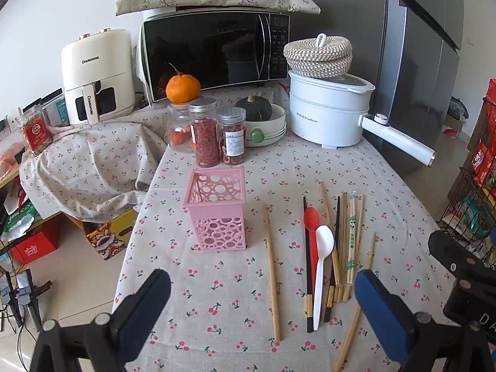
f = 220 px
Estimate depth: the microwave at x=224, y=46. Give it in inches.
19.6 in
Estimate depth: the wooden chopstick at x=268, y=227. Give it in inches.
13.9 in
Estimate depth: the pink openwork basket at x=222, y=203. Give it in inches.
10.0 in
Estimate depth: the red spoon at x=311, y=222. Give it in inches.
13.7 in
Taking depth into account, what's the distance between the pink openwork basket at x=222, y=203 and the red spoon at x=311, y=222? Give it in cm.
16.1 cm
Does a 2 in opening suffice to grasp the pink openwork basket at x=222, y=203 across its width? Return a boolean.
False
